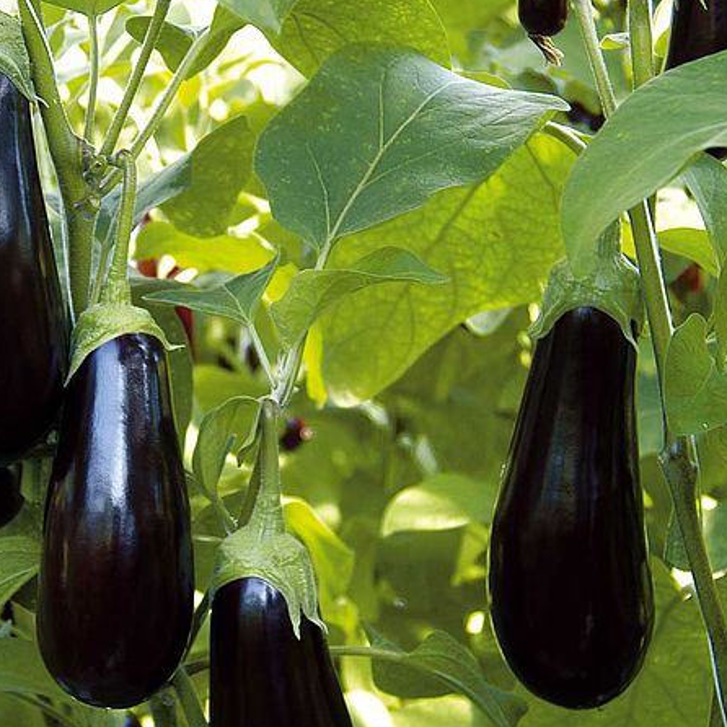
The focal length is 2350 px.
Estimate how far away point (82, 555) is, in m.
1.006
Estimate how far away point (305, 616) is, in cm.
105.6
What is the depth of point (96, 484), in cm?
100.7
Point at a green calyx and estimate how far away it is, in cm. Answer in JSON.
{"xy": [271, 538], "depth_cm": 105.8}
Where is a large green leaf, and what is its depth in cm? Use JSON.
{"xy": [387, 140], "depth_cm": 118.3}
